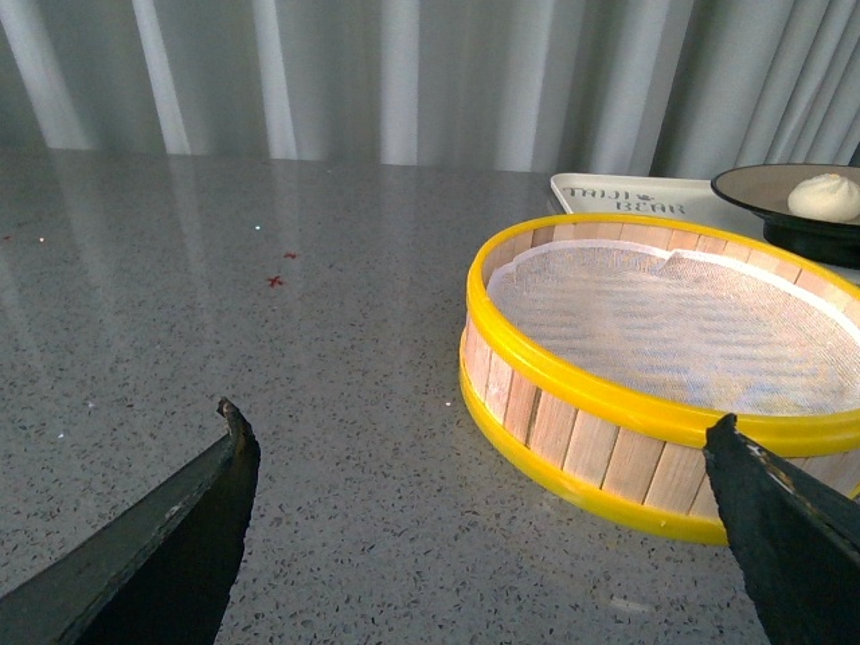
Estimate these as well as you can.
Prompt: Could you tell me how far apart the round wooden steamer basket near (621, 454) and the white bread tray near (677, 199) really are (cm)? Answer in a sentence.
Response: The segment joining the round wooden steamer basket near (621, 454) and the white bread tray near (677, 199) has a length of 52.1 cm.

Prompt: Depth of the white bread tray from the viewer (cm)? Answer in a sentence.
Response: The distance from the camera to the white bread tray is 64.0 cm.

